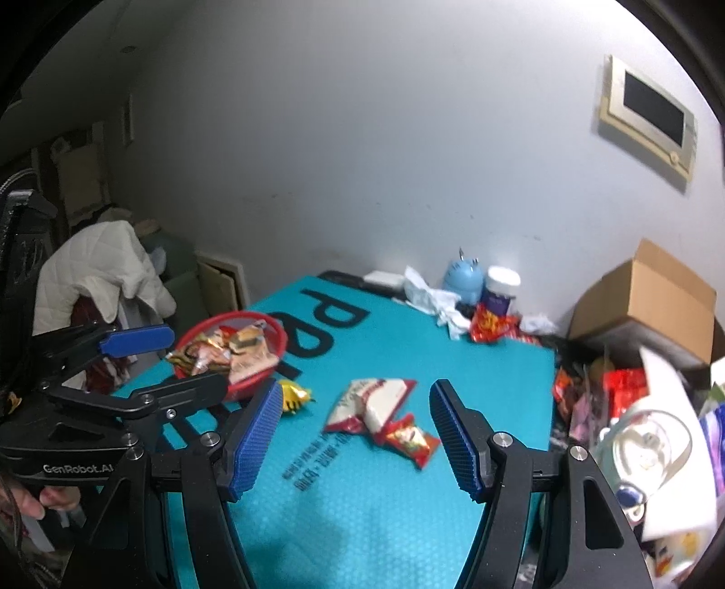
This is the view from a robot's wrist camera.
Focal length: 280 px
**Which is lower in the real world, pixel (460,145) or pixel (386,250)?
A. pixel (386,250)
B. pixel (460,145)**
A

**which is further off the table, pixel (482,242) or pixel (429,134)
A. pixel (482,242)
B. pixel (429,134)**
B

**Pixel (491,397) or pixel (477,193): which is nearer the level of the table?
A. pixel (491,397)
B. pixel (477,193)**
A

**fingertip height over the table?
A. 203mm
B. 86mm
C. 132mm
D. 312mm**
A

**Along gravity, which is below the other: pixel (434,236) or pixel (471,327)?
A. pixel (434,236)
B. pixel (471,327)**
B

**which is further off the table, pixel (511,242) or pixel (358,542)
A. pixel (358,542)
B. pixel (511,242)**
B

